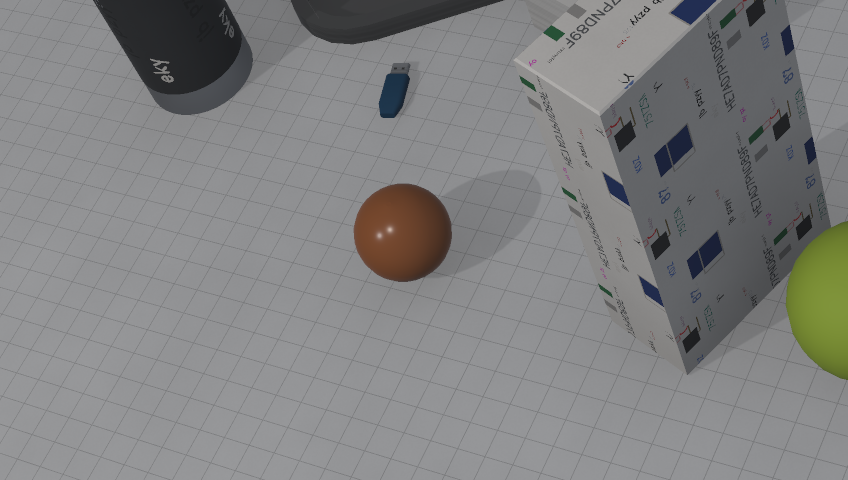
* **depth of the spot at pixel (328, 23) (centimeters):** 90.8
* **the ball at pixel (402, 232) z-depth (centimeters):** 79.6
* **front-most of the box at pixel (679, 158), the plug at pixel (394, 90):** box
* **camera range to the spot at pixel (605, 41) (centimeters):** 65.4
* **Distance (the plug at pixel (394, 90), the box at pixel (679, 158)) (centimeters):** 22.6
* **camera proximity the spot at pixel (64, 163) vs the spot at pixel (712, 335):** spot at pixel (712, 335)
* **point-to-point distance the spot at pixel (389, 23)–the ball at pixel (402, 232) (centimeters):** 14.1
